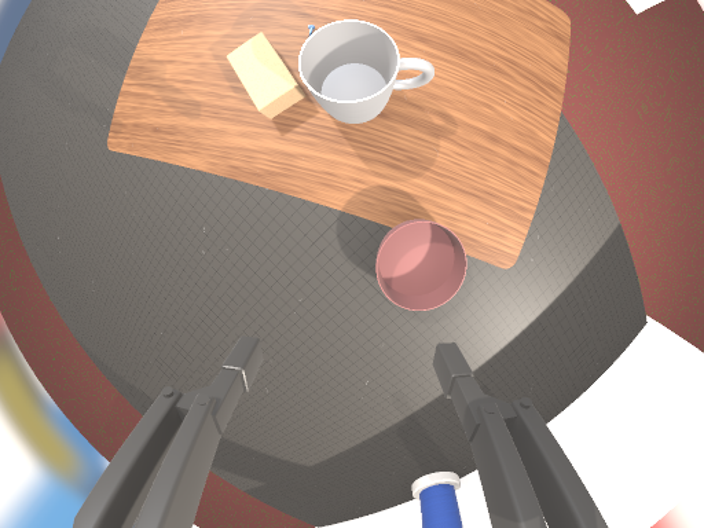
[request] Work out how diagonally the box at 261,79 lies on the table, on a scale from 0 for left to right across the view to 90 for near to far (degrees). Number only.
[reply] 60
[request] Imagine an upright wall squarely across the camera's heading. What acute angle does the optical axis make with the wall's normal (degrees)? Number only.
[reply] 74
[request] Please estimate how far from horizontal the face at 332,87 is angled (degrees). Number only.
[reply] 1
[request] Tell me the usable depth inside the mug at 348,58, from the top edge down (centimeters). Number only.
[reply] 7.4
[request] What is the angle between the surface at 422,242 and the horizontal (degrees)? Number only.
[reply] 0
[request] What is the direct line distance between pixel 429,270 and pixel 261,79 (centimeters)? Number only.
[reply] 24.8
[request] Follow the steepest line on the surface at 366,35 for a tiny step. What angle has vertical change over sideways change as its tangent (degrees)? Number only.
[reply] 89
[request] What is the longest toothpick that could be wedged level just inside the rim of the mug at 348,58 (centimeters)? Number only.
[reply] 7.0
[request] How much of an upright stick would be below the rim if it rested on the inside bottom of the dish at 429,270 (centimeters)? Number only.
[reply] 3.1
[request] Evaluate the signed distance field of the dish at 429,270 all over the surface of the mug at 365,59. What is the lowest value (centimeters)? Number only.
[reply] 10.0
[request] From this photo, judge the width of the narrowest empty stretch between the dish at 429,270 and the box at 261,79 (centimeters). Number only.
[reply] 15.7
